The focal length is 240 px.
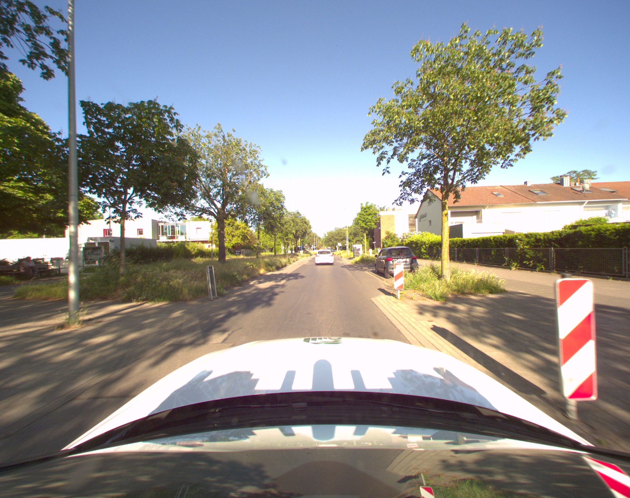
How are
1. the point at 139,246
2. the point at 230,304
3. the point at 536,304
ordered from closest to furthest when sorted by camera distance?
the point at 536,304
the point at 230,304
the point at 139,246

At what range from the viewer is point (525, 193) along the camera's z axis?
29.1 m

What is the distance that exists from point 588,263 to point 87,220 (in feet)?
80.1

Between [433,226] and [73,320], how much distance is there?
34.1m

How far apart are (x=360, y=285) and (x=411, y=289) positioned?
7.81ft

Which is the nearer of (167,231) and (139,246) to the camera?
(139,246)

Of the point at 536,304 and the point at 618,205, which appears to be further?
the point at 618,205

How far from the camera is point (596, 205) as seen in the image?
27.7m

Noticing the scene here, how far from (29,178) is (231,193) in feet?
35.1

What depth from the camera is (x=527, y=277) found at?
9.66 m

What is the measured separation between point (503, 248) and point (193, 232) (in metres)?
50.9

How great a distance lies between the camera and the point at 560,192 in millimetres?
28551

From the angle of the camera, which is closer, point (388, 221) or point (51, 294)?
point (51, 294)

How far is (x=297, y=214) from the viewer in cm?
5084

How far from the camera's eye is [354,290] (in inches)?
345

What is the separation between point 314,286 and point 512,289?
21.8 feet

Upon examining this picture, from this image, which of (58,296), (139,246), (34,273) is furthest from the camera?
(139,246)

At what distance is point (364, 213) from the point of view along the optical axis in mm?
25356

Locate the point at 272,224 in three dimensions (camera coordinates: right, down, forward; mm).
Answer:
(-5291, -2605, 26685)

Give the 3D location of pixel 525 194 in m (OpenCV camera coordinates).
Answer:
(24.92, -6.28, 28.48)

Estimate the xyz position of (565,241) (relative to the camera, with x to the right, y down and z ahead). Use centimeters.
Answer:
(1050, -25, 1006)

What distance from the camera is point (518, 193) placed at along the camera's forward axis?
2913 cm

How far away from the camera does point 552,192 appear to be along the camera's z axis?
94.3ft
